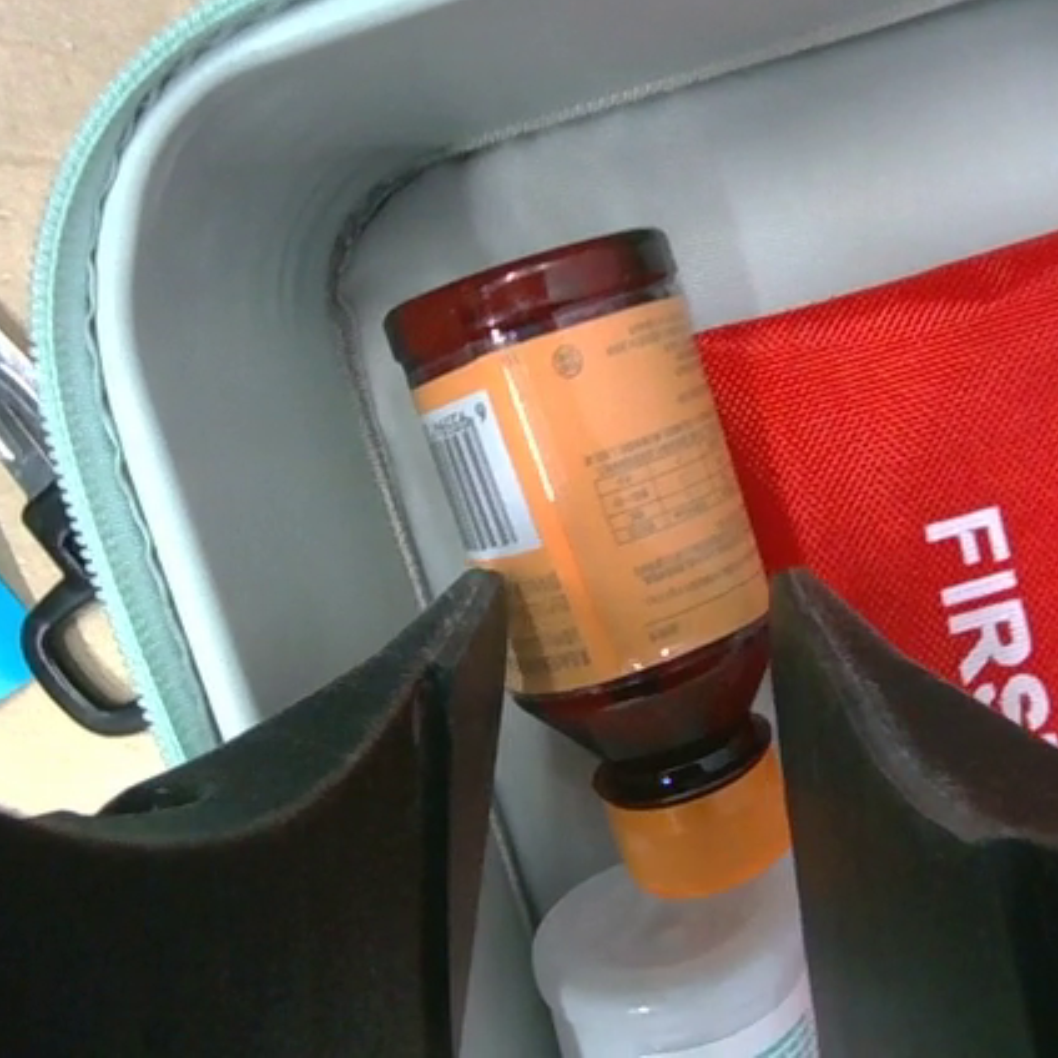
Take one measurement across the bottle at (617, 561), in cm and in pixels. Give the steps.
Real size ≈ 9.6 cm
Edge pixels: (517, 260), (727, 889)
Size in pixels = √((727 - 517)² + (889 - 260)²) = 663 px
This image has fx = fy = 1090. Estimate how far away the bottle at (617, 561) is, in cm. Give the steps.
Distance from the camera = focal length × real size / size in pixels = 1090 × 9.6 / 663 = 15.8 cm
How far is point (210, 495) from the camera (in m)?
0.128
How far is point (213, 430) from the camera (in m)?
0.132
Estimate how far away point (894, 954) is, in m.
0.071
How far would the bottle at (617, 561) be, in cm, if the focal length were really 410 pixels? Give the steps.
Distance from the camera = focal length × real size / size in pixels = 410 × 9.6 / 663 = 5.9 cm
